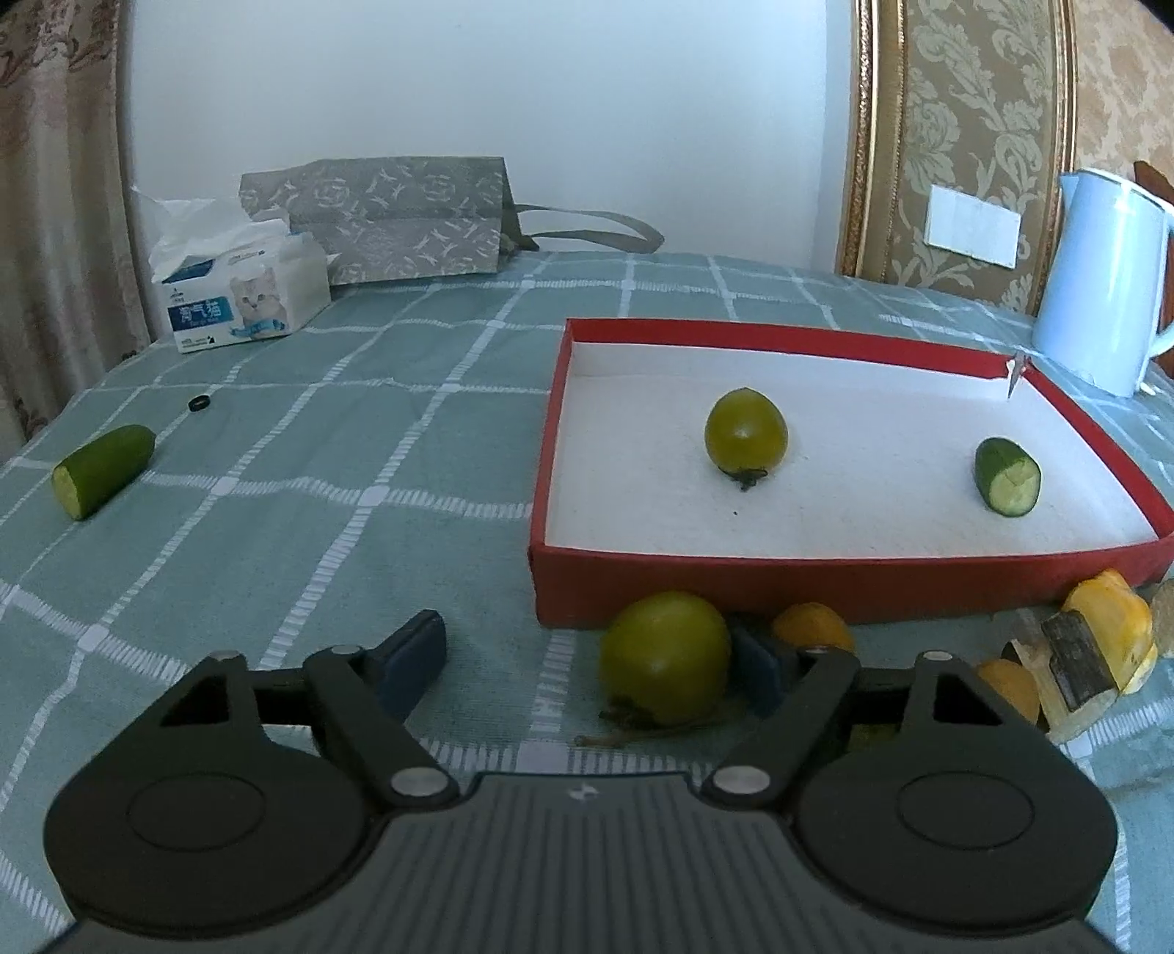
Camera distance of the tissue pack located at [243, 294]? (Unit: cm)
36.2 cm
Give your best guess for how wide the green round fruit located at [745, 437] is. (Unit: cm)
3.7 cm
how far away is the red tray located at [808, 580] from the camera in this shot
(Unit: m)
0.149 m
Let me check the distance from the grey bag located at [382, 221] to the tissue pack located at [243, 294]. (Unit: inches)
6.4 in
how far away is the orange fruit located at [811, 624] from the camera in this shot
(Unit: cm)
13.9 cm
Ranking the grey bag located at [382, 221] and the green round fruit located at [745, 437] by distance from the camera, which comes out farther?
the grey bag
